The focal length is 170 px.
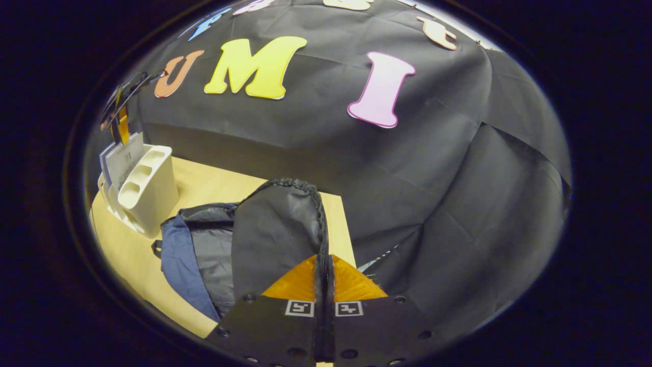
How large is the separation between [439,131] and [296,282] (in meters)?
0.693

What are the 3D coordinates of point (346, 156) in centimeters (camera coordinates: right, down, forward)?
(8.6, -17.5, 58.8)

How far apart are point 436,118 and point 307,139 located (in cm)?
49.2

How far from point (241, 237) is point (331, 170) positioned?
517 millimetres

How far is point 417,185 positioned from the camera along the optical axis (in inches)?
24.37

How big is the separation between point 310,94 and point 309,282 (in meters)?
0.557

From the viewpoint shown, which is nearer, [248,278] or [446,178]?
[248,278]

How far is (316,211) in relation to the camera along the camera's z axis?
0.540ft

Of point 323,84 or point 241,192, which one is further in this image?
point 241,192

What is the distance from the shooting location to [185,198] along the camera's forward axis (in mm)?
451

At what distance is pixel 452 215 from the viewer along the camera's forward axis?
0.554 meters

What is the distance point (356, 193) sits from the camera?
701 millimetres

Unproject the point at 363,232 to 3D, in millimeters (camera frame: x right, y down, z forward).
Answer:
(212, 193, 826)

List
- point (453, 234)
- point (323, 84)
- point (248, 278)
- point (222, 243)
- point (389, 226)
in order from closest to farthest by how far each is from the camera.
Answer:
point (248, 278), point (222, 243), point (323, 84), point (453, 234), point (389, 226)

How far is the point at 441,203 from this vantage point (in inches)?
24.38

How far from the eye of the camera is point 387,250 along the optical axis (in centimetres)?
86.5

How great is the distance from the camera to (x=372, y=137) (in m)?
0.524

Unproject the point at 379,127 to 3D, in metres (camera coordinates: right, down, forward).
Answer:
(0.190, -0.273, 0.496)

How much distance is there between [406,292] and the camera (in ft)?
2.148

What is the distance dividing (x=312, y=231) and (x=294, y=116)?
48.8cm

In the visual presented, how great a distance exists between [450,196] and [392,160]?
32.7 centimetres

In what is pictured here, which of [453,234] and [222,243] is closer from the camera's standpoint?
[222,243]

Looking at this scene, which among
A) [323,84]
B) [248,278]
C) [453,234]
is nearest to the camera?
[248,278]
